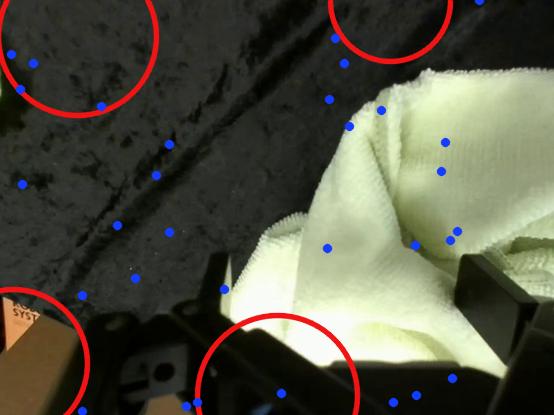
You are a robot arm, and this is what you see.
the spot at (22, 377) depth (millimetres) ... 622
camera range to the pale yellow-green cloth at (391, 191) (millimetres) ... 167
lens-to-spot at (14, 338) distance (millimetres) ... 866
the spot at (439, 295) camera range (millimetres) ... 154
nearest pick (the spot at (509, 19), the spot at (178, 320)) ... spot at (178, 320)
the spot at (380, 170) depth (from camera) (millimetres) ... 164
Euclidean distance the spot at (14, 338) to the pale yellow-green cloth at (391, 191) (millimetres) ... 956
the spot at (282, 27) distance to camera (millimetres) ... 180
